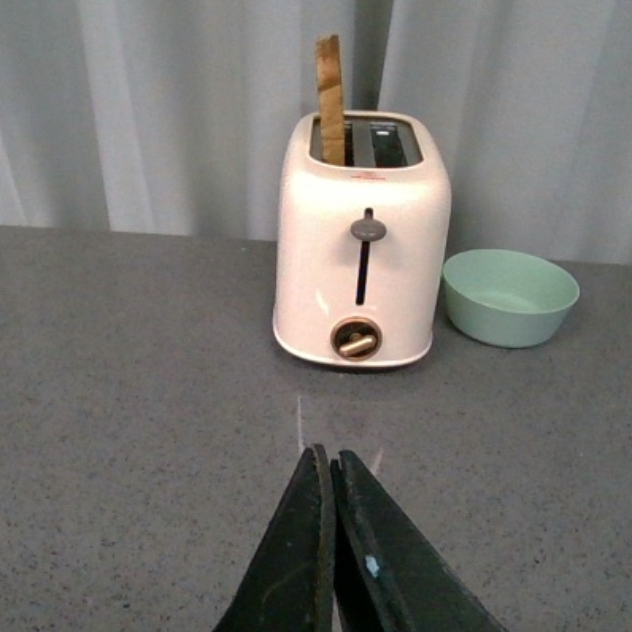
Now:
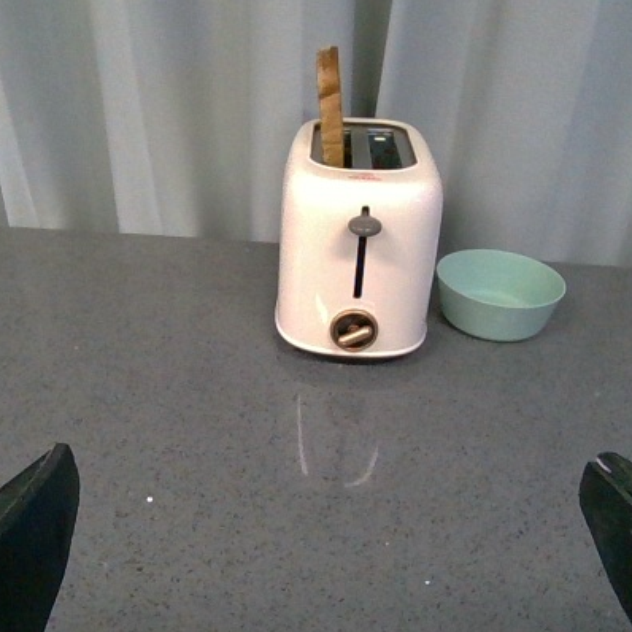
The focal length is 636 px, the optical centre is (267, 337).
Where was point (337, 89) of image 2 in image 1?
[338, 81]
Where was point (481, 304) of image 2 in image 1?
[490, 308]
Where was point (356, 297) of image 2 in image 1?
[359, 304]
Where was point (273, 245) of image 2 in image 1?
[272, 245]
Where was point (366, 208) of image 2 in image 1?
[369, 211]
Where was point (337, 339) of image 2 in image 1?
[338, 348]
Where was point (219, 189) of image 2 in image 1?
[214, 185]
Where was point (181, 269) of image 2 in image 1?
[175, 269]
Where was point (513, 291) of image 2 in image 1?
[522, 293]
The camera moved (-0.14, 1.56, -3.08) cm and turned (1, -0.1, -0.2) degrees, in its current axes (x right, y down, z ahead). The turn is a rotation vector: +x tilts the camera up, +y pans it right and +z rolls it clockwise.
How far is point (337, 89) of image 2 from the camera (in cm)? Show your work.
Match in image 1: (338, 81)
Lens distortion: small
Corrected for the turn = (338, 81) rotated by (-1, 0.1, 0.2) degrees = (340, 94)
Parallax in y = 94 - 89 = 5 px, too small to triangulate
Depth by eye: about 52.5 cm
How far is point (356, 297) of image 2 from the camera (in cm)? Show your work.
Match in image 1: (359, 304)
Lens distortion: small
Corrected for the turn = (359, 304) rotated by (-1, 0.1, 0.2) degrees = (360, 315)
Parallax in y = 315 - 297 = 18 px
Pixels from centre = 315 - 337 = -22 px
Depth = (focal length * move down - pixels from centre * move ahead) / parallax = (636 * 1.56 - (-22) * (-3.08)) / 18 = (992.16 - 67.76) / 18 = 924.4 / 18 = 51.4 cm
